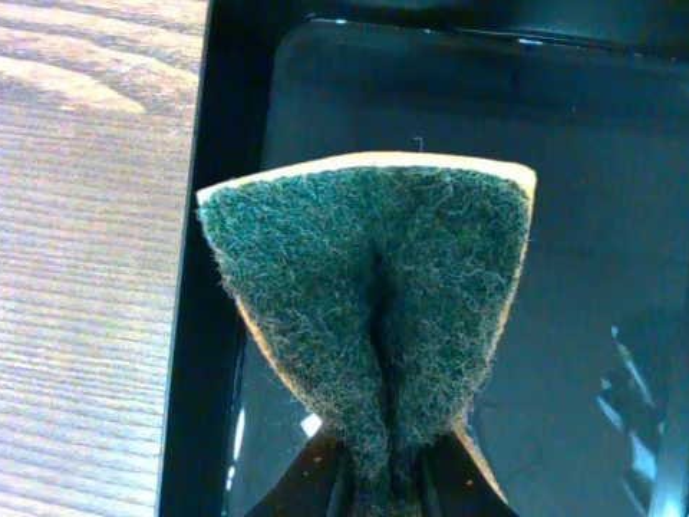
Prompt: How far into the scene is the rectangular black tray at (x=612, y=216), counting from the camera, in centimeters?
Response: Roughly 15.8 centimeters

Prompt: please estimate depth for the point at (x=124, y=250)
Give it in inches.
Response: Roughly 7.3 inches

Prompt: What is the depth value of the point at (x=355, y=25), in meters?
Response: Roughly 0.166 meters

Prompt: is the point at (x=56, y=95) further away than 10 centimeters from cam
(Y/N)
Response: Y

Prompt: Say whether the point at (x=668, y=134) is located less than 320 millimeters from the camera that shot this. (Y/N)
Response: Y

